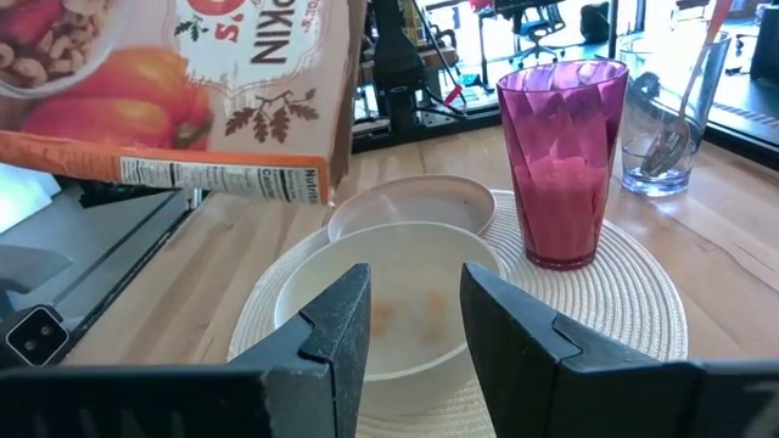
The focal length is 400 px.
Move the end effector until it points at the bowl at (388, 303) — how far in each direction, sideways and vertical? Shift 0.012 metres left and 0.107 metres down.
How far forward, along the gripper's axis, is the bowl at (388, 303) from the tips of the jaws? 0.160 metres or so.
